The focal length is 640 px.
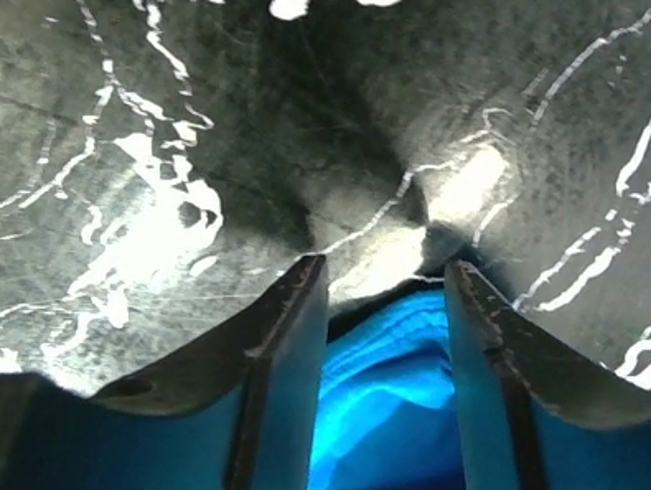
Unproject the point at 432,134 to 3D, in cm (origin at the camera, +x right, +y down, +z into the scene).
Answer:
(2.5, -2.5, 14.5)

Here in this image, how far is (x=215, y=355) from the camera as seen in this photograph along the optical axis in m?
0.09

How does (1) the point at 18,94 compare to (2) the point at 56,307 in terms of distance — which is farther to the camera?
(2) the point at 56,307

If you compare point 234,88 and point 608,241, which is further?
point 608,241

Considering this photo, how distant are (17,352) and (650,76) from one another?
0.542ft

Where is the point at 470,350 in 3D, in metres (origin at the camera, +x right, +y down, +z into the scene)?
(0.026, 0.019, 0.114)

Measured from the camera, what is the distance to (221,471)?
0.216 feet

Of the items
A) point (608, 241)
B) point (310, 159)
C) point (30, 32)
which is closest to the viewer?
point (30, 32)

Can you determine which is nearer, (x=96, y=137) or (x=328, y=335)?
(x=96, y=137)

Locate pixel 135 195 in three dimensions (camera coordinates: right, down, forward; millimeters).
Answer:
(-41, -11, 144)

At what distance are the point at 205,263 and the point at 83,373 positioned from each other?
4.4cm

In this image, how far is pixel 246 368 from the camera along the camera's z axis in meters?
0.08

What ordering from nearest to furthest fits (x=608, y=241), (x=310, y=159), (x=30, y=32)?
1. (x=30, y=32)
2. (x=310, y=159)
3. (x=608, y=241)

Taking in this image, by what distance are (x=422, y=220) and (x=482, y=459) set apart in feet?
0.22

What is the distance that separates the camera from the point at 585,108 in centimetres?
14.7

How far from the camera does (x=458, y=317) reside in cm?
13.3

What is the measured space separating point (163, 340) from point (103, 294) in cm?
2.0

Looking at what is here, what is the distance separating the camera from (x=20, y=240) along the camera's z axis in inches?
5.76

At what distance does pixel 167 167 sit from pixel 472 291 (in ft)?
0.23

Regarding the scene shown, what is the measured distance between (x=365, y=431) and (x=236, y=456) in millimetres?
119

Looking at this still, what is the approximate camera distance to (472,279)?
12.7cm

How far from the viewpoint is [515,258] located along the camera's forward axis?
169 mm

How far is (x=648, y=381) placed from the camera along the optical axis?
0.678 feet
